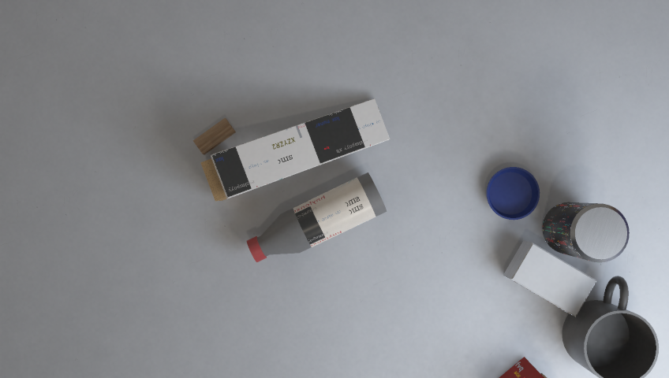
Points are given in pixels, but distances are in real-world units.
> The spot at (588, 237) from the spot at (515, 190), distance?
Approx. 0.141 m.
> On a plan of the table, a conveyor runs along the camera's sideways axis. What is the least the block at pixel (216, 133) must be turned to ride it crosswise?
Approx. 54°.
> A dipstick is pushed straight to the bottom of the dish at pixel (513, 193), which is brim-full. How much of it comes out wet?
Approx. 0.014 m.
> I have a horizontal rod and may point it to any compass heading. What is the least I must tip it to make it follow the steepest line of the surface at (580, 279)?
Approx. 0°.
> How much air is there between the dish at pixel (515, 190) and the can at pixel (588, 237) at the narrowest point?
Approx. 0.019 m.
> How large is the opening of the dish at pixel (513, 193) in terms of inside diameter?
Approx. 0.062 m.
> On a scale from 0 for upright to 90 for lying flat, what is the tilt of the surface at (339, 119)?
Approx. 73°.
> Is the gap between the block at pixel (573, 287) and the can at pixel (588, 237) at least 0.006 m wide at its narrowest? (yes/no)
Yes.
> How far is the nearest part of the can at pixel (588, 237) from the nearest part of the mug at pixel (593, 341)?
Approx. 0.039 m.
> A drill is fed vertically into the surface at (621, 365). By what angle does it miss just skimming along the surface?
Approx. 0°.
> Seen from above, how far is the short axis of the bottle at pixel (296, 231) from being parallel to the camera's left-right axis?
Approx. 64°.
